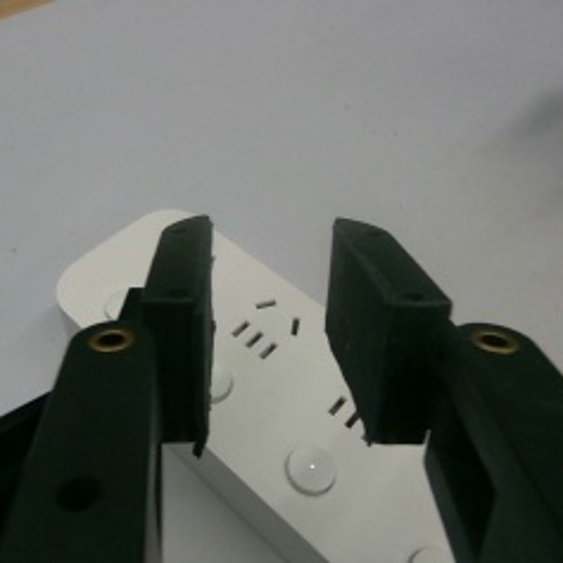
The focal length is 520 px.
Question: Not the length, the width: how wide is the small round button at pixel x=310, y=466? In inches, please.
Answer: My estimate is 0.5 in.

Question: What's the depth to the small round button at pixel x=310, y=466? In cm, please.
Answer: 15.4 cm from the camera.

